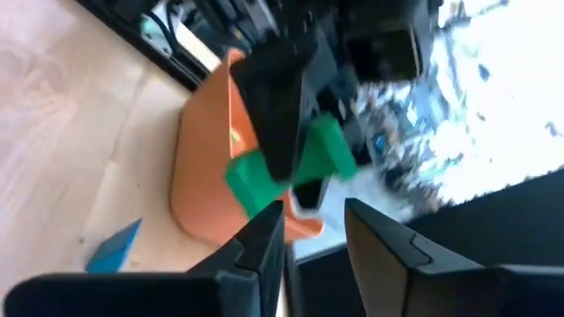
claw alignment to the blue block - Left: 6 inches, then down: 4 inches.
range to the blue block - 9 inches.
